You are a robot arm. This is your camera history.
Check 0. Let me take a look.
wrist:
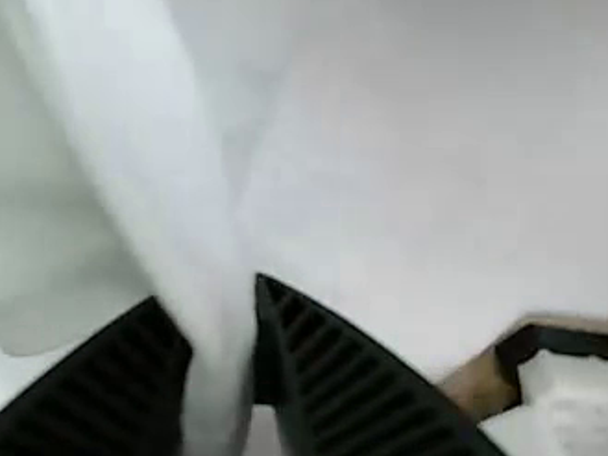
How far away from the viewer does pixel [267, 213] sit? I'd say 0.211 metres.
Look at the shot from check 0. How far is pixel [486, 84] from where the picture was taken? Around 0.195 metres.
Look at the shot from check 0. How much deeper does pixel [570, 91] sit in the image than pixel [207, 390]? by 0.076 metres
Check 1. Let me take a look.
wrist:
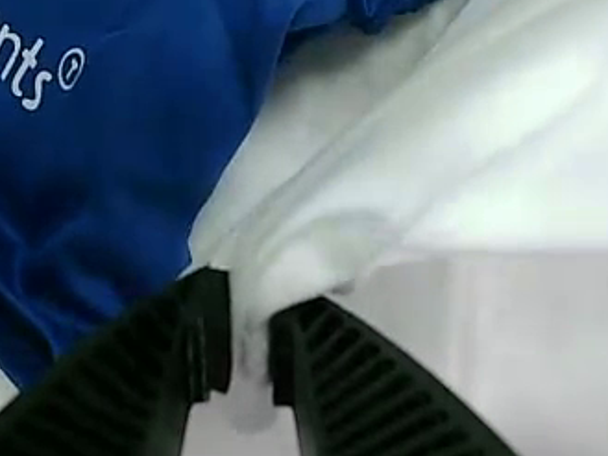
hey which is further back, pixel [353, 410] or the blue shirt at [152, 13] I'd go with the blue shirt at [152, 13].
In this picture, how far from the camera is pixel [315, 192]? Estimated at 0.150 metres.
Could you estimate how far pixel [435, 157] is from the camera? 0.159 metres from the camera.
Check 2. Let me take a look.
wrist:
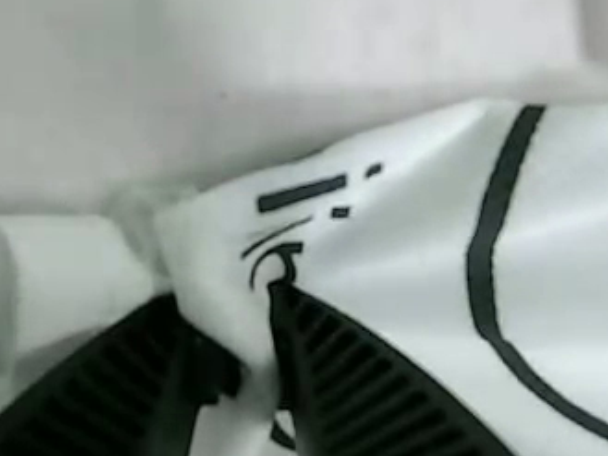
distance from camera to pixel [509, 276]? Roughly 0.142 metres.
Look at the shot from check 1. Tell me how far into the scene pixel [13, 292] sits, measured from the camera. Looks like 0.238 metres.
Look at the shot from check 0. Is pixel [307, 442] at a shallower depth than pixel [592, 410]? Yes
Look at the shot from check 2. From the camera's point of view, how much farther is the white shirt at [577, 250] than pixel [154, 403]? 0.037 metres farther.
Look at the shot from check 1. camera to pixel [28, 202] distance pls 0.249 metres.
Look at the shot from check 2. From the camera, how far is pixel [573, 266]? Roughly 0.144 metres from the viewpoint.
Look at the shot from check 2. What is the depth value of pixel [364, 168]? Somewhere near 0.136 metres.
